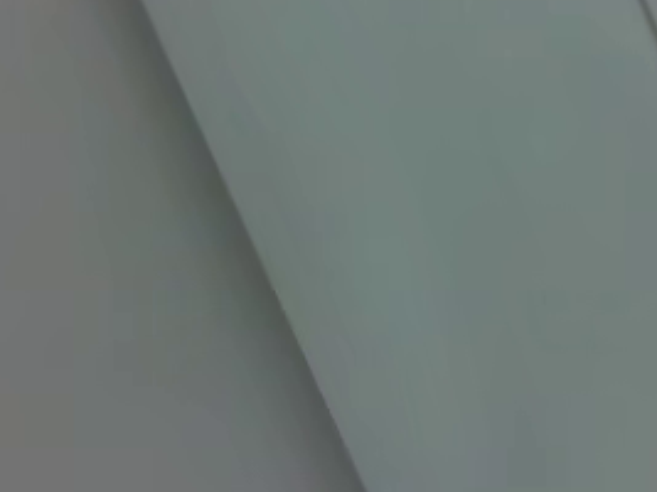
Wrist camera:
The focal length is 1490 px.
Along the viewing direction, how far away is the surface at (266, 286), in cm? A rough figure will do. 92 centimeters
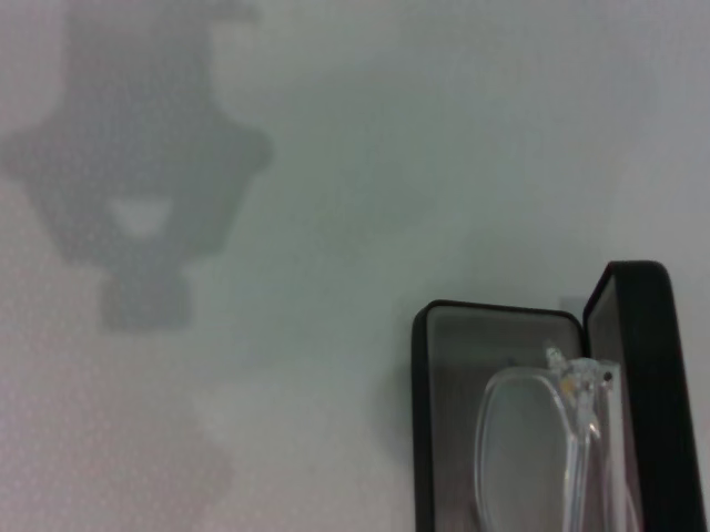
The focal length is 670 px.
Along the viewing direction, how far away is the surface at (455, 233), in cm? A rough figure will do. 28 centimeters
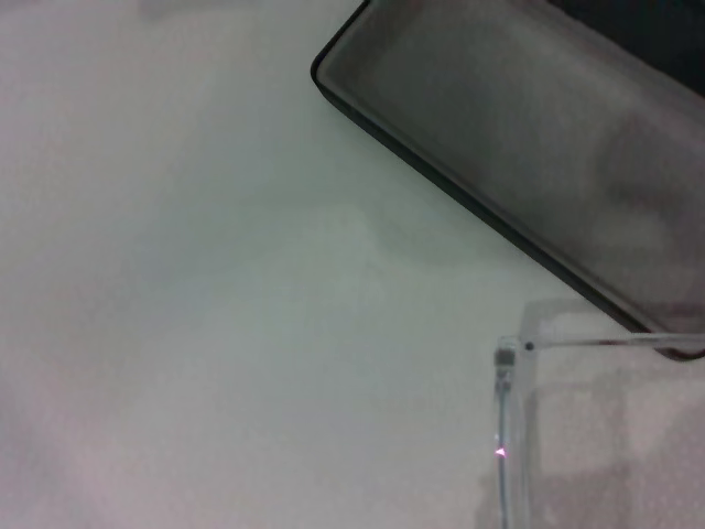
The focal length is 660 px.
Along the viewing direction, how far away is the surface at (306, 386), in cm? A rough figure will do. 23 centimeters
